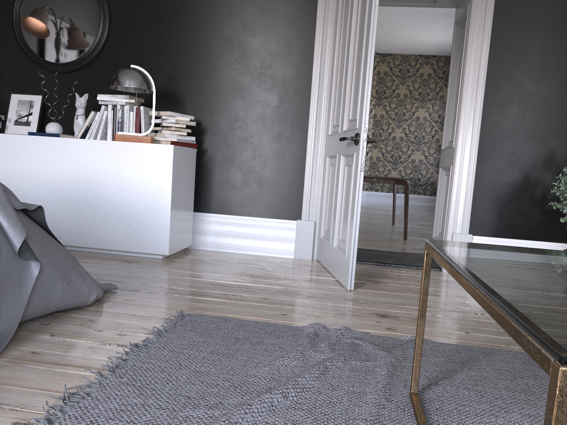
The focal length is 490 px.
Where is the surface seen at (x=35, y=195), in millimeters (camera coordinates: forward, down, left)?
(3864, -215, 1955)

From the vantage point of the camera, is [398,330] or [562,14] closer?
[398,330]

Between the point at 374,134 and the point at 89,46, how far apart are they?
31.3ft

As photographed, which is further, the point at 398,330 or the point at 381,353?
the point at 398,330

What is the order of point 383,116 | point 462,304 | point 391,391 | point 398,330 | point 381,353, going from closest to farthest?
1. point 391,391
2. point 381,353
3. point 398,330
4. point 462,304
5. point 383,116

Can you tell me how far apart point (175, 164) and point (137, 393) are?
240cm

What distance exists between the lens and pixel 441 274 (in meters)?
3.99

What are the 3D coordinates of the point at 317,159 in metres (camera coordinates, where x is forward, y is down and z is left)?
(4.18, -0.54, -0.29)

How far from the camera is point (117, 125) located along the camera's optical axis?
4006 millimetres

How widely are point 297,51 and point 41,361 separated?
318cm

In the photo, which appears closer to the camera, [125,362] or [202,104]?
[125,362]

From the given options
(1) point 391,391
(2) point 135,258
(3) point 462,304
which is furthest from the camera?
(2) point 135,258

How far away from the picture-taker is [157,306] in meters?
2.59

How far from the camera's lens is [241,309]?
104 inches

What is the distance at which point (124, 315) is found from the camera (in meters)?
2.40

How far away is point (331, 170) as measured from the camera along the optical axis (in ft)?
13.0

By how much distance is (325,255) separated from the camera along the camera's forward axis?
12.9ft

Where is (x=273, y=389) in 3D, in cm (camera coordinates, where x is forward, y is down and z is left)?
(164, 56, 3)

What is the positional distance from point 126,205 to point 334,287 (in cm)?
171

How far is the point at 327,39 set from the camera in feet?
13.3

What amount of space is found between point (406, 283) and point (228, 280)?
130 cm

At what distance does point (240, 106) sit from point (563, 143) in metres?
2.65

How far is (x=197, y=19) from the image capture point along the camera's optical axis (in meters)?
4.21
